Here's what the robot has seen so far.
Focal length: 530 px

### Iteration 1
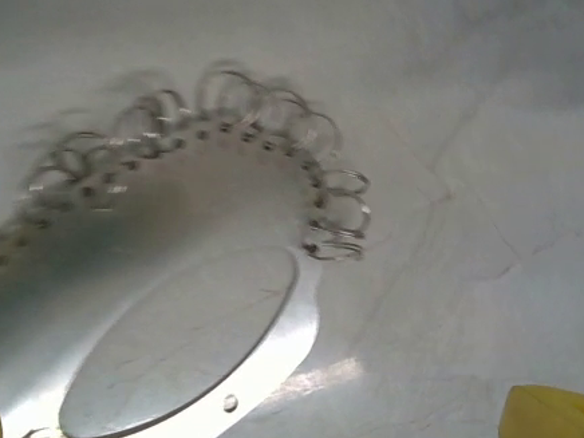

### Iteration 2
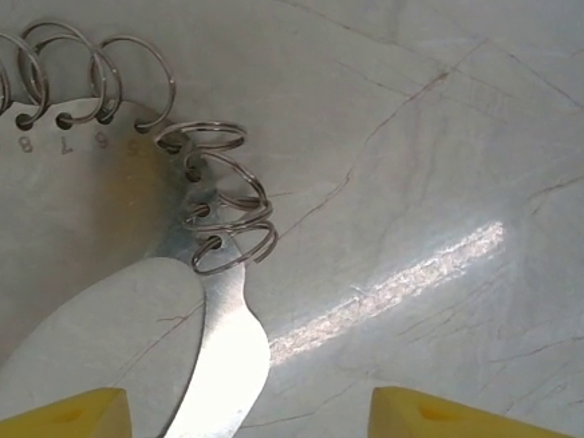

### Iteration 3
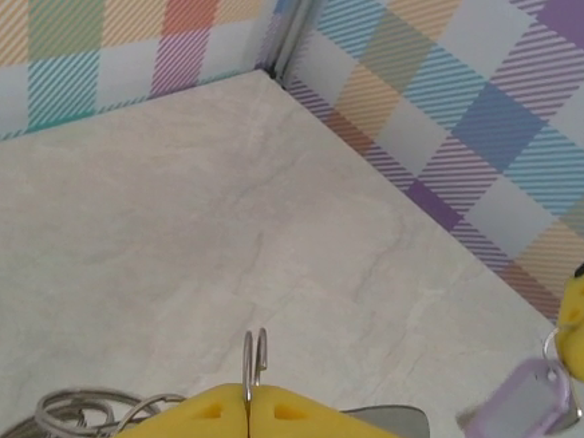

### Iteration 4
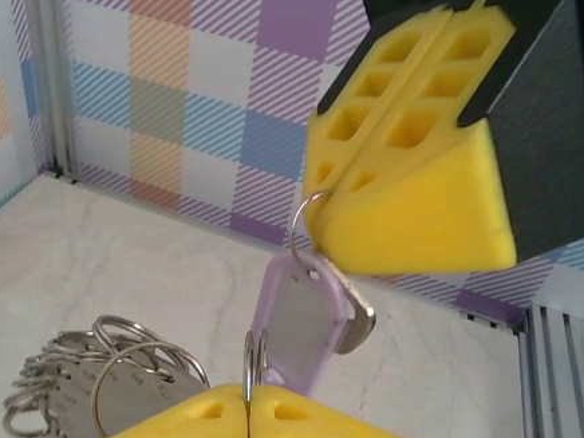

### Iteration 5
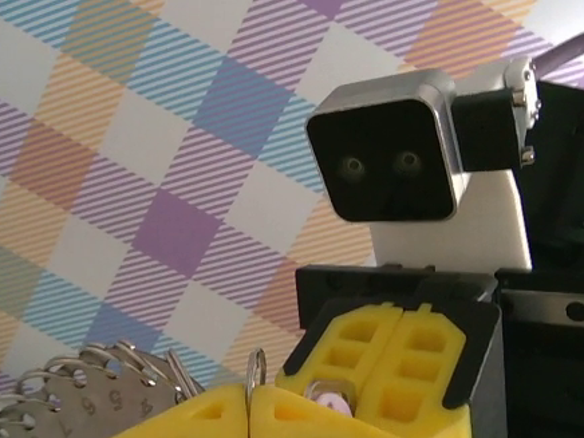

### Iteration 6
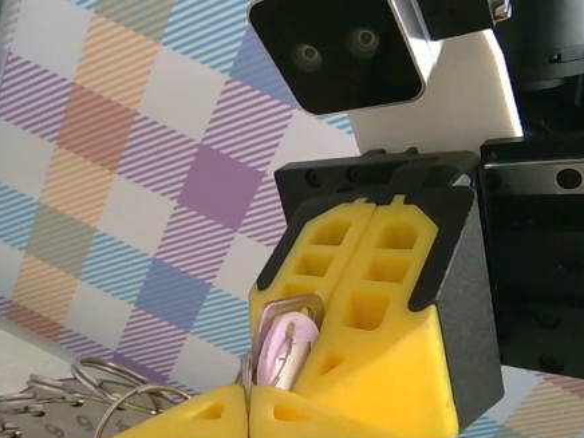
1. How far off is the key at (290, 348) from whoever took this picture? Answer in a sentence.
The depth at the key at (290, 348) is 10.8 centimeters.
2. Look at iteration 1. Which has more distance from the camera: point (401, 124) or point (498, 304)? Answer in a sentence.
Seen from the camera, of point (498, 304) and point (401, 124) the further one is point (498, 304).
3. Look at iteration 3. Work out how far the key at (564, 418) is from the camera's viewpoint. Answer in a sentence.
In camera coordinates, the key at (564, 418) has a depth of 18.7 centimeters.
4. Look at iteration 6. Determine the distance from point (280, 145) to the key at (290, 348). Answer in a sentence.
The vector from point (280, 145) to the key at (290, 348) has a length of 53.8 centimeters.
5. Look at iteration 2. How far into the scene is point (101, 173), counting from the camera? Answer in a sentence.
The range from the camera to point (101, 173) is 13.2 centimeters.
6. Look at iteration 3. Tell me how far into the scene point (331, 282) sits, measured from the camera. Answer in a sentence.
The image puts point (331, 282) at a depth of 58.4 centimeters.
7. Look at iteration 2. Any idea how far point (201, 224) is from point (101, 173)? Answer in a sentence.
The distance of point (201, 224) from point (101, 173) is about 2.9 centimeters.
